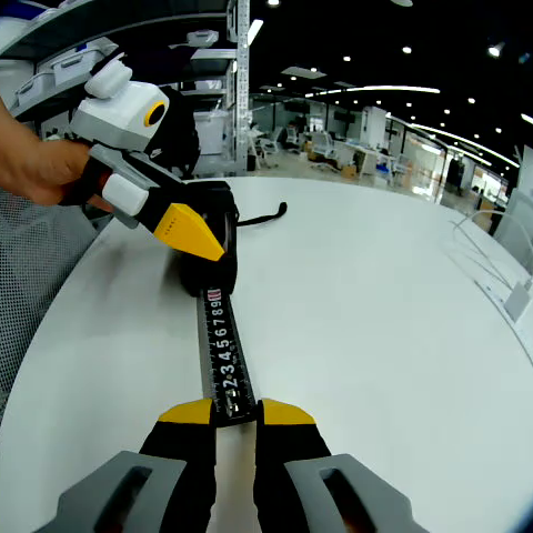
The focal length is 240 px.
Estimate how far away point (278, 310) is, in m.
0.189
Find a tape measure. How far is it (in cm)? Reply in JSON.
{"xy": [230, 388], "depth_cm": 11.9}
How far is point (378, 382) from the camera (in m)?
0.133
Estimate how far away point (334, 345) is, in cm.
16.0
